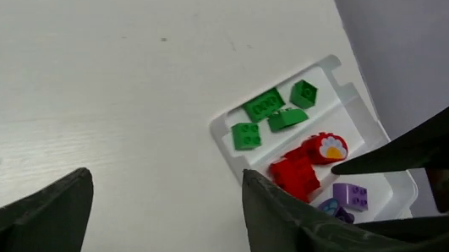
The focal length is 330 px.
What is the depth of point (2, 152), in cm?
32.9
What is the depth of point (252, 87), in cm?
48.9
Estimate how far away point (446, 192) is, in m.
0.24
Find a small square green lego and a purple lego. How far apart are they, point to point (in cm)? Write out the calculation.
Small square green lego: at (245, 134), depth ≈ 43.6 cm
Purple lego: at (350, 195), depth ≈ 48.3 cm
Difference across the image ≈ 18.7 cm
Depth difference = 48.3 - 43.6 = 4.7 cm
Total distance = √(difference across the image² + depth difference²) = √(18.7² + 4.7²) = 19.3 cm
